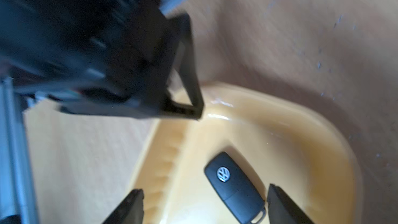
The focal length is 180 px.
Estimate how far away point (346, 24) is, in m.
0.225
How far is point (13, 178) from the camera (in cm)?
25.9
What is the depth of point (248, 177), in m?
0.195
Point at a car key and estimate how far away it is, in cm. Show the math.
Location: (235, 187)
Edges: (221, 200), (249, 179)
Span in the image = √((249 − 221)² + (200 − 179)²) = 35 px
Actual span ≈ 3.4 cm
Distance from the camera = focal length × actual span ÷ span in the image = 180 × 3.4 ÷ 35 = 17.5 cm
